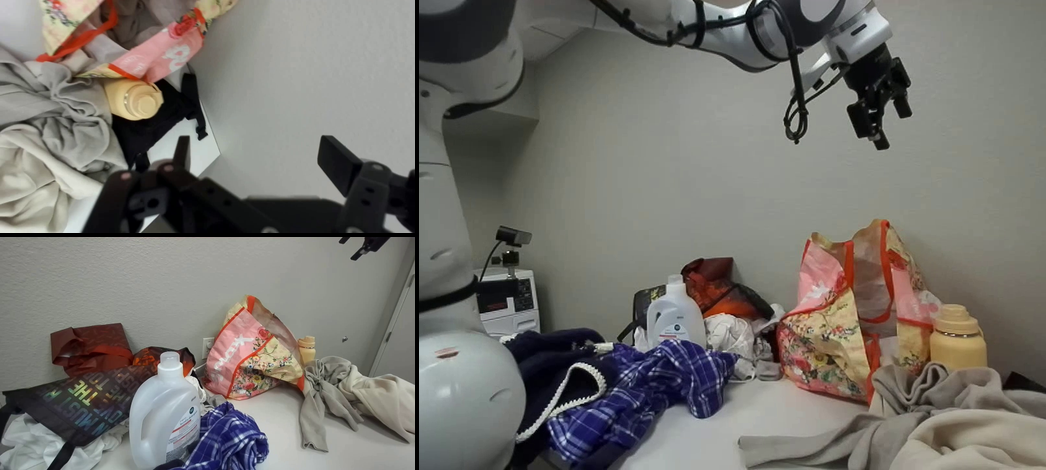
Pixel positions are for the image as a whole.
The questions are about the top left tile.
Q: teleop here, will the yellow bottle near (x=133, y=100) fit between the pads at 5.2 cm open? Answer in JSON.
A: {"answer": false}
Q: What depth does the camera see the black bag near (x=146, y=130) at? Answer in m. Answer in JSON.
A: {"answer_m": 0.645}
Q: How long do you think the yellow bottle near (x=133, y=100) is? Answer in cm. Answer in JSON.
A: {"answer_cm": 12.2}
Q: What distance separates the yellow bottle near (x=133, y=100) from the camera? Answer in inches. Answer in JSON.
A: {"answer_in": 18.4}
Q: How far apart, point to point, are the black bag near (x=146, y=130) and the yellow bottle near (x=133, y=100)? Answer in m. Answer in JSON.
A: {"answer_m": 0.190}
